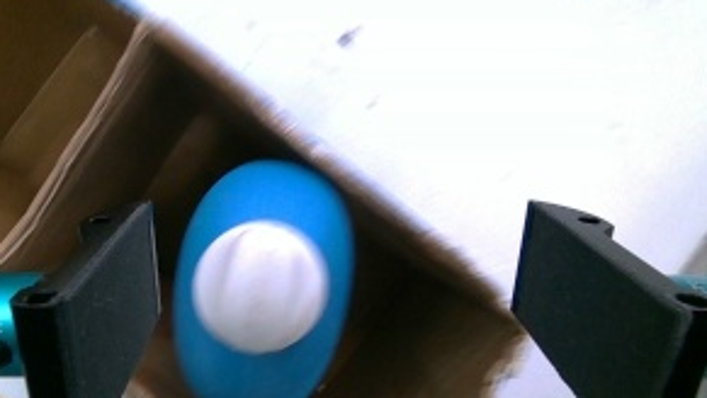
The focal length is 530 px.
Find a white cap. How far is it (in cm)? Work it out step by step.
Position in the image: (261, 287)
Opposite edges: (214, 242), (307, 334)
Apparent span = √((307 - 214)² + (334 - 242)²) = 131 px
Actual span ≈ 3.3 cm
Depth = focal length × actual span / apparent span = 530 × 3.3 / 131 = 13.4 cm
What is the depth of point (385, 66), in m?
0.322
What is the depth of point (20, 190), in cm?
28.4
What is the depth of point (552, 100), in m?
0.324
